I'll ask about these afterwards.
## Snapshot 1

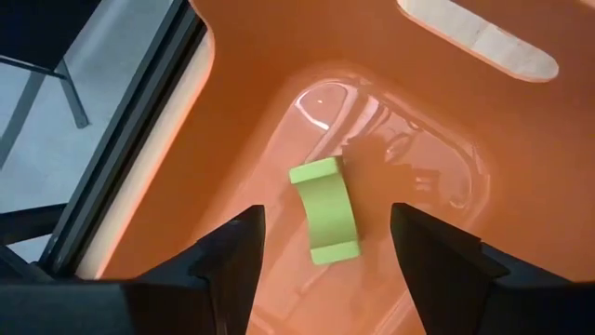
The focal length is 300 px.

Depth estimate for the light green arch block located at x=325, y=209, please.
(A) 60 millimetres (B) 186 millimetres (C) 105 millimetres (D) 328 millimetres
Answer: B
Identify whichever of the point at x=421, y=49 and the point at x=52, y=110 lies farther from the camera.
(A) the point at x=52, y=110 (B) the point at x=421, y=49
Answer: A
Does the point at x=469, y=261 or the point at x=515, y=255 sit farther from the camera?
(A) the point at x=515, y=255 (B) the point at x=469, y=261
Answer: A
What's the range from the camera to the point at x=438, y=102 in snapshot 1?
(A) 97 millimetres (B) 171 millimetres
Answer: B
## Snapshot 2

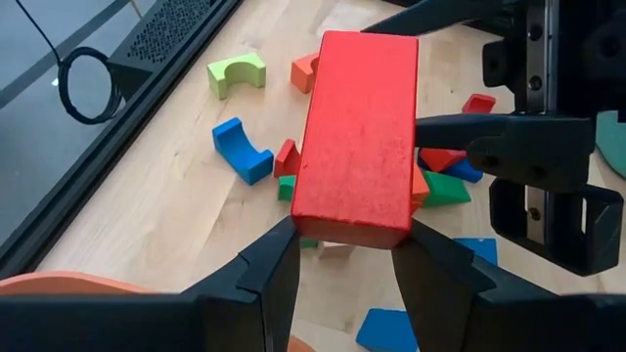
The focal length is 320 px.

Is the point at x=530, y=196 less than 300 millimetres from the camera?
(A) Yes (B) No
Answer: A
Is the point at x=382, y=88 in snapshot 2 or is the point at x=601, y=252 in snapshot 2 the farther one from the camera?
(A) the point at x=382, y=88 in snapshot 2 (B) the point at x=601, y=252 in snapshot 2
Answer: B
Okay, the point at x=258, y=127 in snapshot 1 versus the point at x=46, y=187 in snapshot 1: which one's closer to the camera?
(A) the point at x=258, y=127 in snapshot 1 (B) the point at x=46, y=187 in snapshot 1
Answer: A
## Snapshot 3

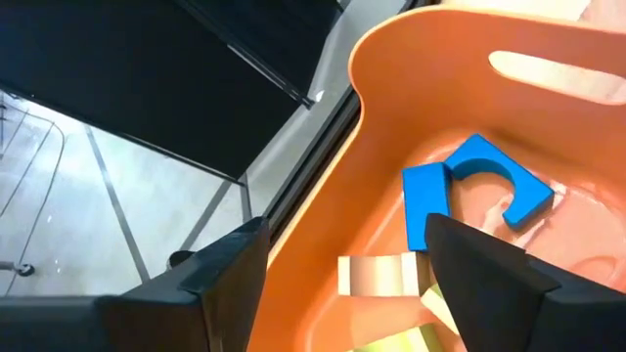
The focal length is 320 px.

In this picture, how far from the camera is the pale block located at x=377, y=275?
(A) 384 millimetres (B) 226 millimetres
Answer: B
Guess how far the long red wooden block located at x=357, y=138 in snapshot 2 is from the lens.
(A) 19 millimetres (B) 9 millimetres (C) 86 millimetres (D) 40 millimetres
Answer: C
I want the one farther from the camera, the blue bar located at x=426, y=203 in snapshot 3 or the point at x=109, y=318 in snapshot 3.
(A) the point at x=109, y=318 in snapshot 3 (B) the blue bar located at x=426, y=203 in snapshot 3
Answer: B
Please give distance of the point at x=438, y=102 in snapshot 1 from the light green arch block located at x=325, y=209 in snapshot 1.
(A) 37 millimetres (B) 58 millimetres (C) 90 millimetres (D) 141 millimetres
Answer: C
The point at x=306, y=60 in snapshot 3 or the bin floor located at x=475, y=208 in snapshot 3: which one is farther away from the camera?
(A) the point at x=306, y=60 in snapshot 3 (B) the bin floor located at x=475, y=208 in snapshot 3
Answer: A
